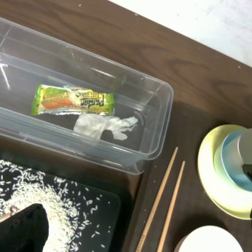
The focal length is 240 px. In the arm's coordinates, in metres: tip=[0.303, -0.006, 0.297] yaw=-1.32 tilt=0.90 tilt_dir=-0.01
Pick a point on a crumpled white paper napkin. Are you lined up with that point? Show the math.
Crumpled white paper napkin: at (104, 126)
Where the gripper would land if lowered vertically: (84, 227)
Offset right in the image ≈ 0.012 m
Offset up in the image ≈ 0.157 m
Image right, in the arm's axes = (cos(yaw), sin(yaw)) = (cos(-1.32), sin(-1.32)) = (0.248, -0.969)
Image up, in the arm's axes = (-sin(yaw), cos(yaw)) = (0.969, 0.248)
Move = offset right × image right + offset up × image up = 0.012 × (0.248, -0.969) + 0.157 × (0.969, 0.248) = (0.155, 0.027) m
New position = tip + move = (0.303, -0.006) + (0.155, 0.027) = (0.458, 0.021) m
Distance to move = √(0.155² + 0.027²) = 0.157 m
Lined up (within 0.02 m)? 0.157 ≥ 0.02, so no
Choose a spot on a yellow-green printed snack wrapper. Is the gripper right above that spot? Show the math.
Yellow-green printed snack wrapper: at (72, 100)
Where the gripper would land if lowered vertically: (84, 227)
Offset right in the image ≈ -0.045 m
Offset up in the image ≈ 0.204 m
Image right, in the arm's axes = (cos(yaw), sin(yaw)) = (cos(-1.32), sin(-1.32)) = (0.248, -0.969)
Image up, in the arm's axes = (-sin(yaw), cos(yaw)) = (0.969, 0.248)
Move = offset right × image right + offset up × image up = -0.045 × (0.248, -0.969) + 0.204 × (0.969, 0.248) = (0.187, 0.094) m
New position = tip + move = (0.303, -0.006) + (0.187, 0.094) = (0.490, 0.088) m
Distance to move = √(0.187² + 0.094²) = 0.209 m
Lined up (within 0.02 m)? 0.209 ≥ 0.02, so no
